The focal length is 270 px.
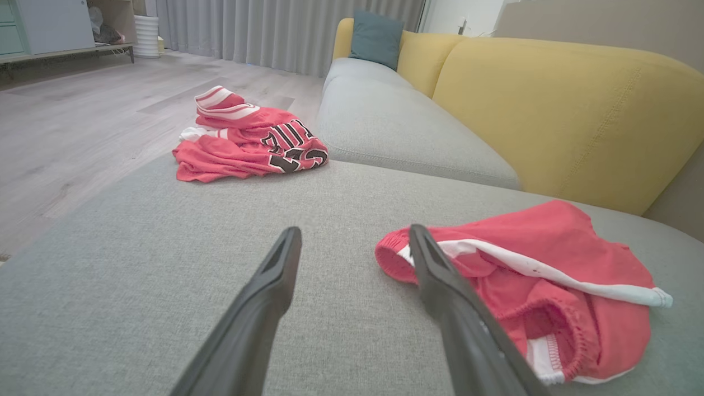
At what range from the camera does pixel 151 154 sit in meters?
1.118

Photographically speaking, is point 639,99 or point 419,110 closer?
point 639,99

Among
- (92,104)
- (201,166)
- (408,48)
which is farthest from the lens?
(408,48)

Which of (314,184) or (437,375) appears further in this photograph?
(314,184)

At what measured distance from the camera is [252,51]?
132.42 inches

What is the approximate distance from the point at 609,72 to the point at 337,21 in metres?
3.309

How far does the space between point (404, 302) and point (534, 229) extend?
16.4 cm

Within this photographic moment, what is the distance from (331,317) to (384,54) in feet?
8.963

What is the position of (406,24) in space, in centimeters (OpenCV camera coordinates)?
(65.1, -206.8, 331.2)

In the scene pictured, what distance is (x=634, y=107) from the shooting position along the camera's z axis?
0.547 m

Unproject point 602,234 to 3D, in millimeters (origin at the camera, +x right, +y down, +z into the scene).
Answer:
(382, 55, 399)

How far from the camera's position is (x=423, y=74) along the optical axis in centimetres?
177.2

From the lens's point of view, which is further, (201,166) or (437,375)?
(201,166)

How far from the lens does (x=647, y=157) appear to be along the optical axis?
58.8cm

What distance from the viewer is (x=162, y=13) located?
3.110m

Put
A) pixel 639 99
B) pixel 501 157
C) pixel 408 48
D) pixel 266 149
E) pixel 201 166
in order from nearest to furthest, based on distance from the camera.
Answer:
1. pixel 201 166
2. pixel 266 149
3. pixel 639 99
4. pixel 501 157
5. pixel 408 48

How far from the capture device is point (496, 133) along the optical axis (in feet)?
2.995

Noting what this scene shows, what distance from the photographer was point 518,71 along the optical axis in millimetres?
871

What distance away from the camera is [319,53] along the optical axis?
11.229 feet

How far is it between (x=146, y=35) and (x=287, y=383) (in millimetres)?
3485

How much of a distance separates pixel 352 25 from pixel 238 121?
2590mm

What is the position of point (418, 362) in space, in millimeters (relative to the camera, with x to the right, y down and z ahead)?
(48, 120, 191)

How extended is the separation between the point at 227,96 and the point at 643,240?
690 millimetres
